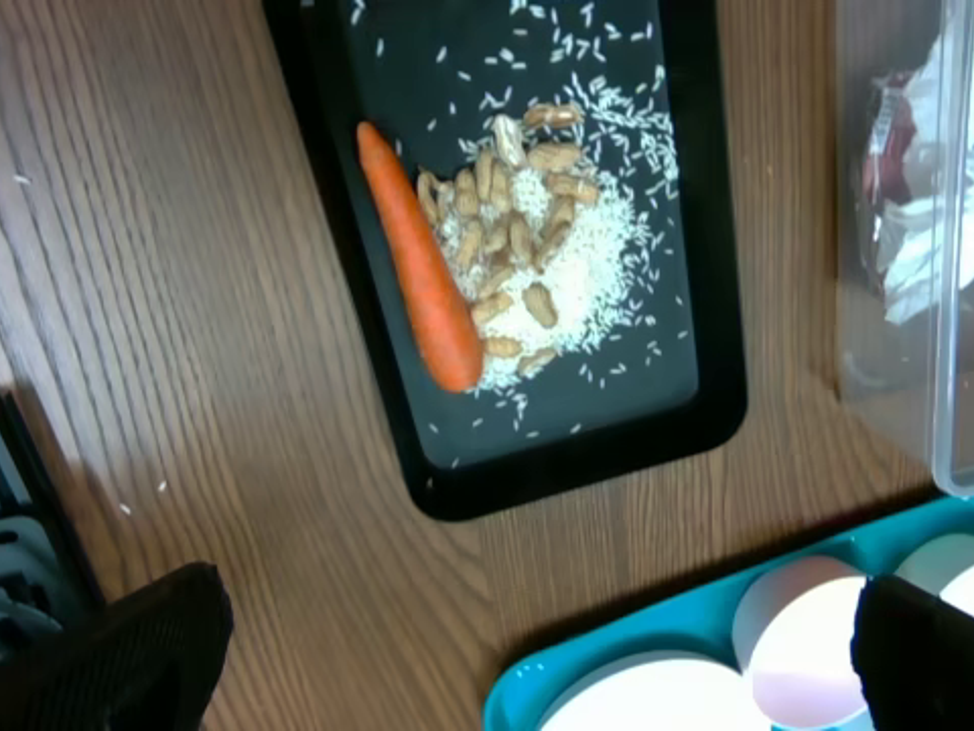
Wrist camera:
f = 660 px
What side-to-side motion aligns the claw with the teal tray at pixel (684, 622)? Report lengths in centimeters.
10 to the right
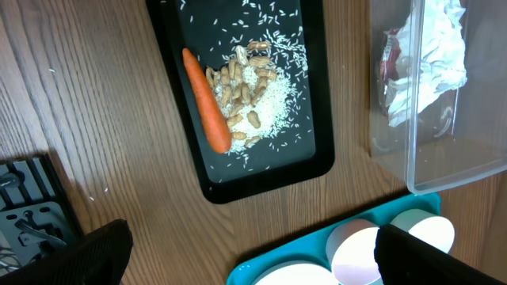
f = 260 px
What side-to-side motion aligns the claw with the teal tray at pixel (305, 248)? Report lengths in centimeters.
9 to the right
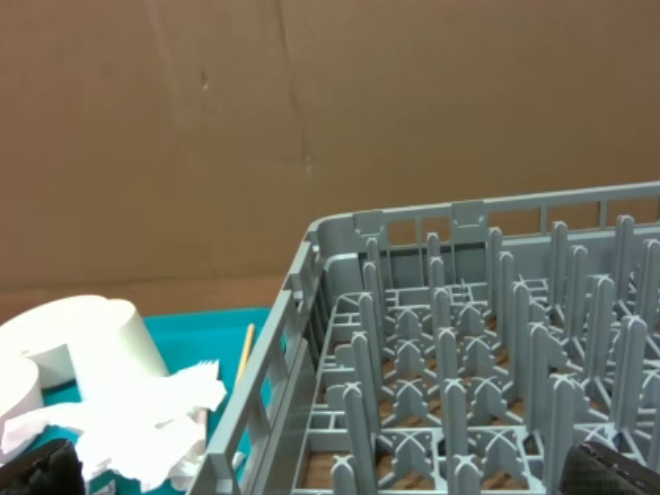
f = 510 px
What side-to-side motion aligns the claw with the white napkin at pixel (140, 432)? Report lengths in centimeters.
13 to the left
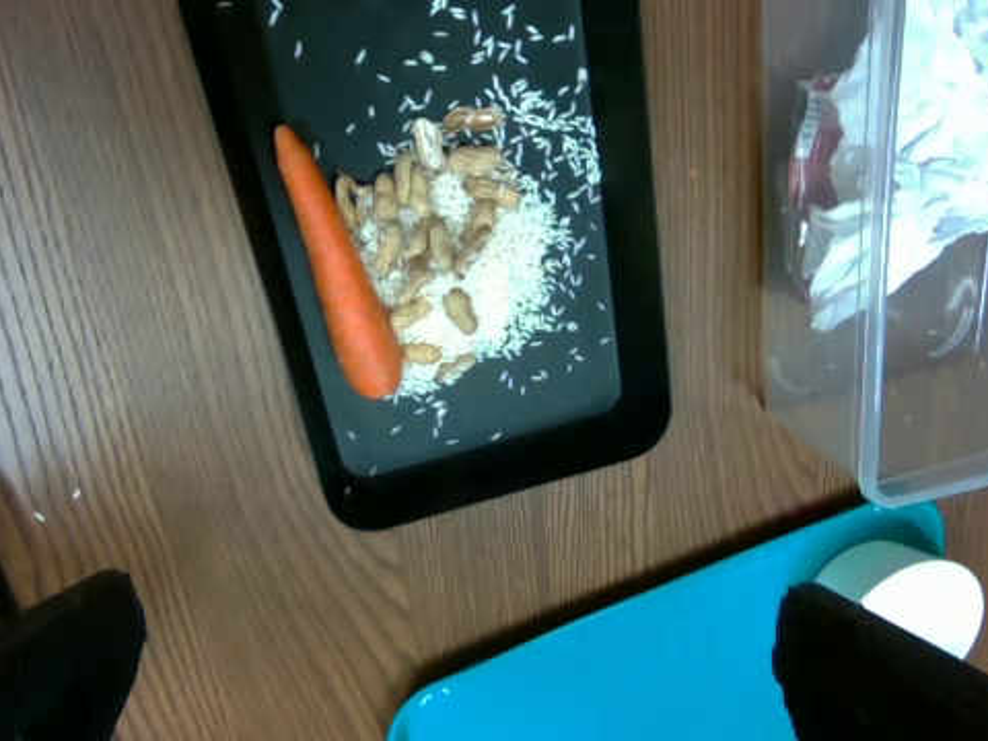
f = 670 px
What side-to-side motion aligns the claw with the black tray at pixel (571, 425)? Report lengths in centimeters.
6 to the right
